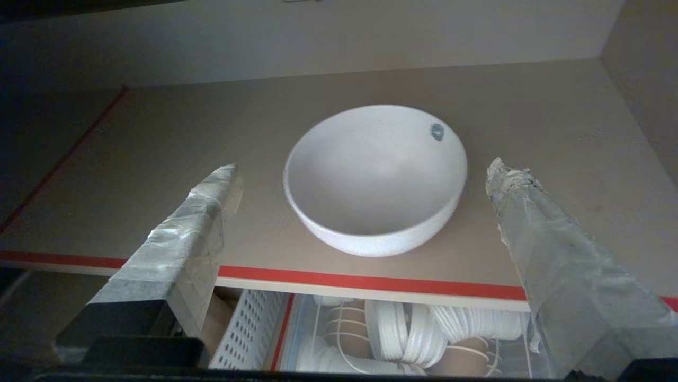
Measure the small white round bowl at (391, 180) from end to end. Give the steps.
True span ≈ 11.8 cm
Edge pixels: (283, 180), (465, 180)
Apparent span = 465 − 283 = 182 px
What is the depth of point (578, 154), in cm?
27.4
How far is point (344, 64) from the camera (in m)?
0.405
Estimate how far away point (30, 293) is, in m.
0.396
